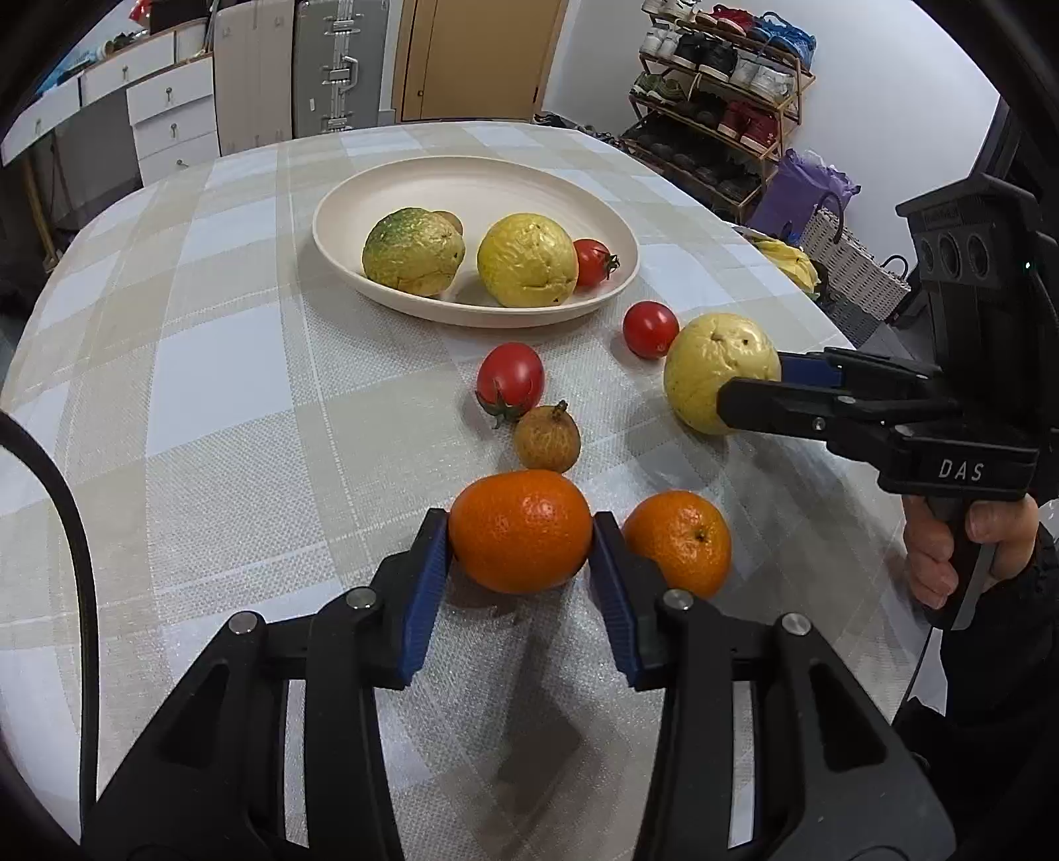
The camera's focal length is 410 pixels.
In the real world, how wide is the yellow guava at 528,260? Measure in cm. ~4.8 centimeters
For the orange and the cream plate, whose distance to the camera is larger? the cream plate
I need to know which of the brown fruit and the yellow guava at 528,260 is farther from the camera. the yellow guava
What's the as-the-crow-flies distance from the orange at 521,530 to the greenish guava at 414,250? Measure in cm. ~12.5 centimeters
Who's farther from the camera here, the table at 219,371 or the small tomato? the small tomato
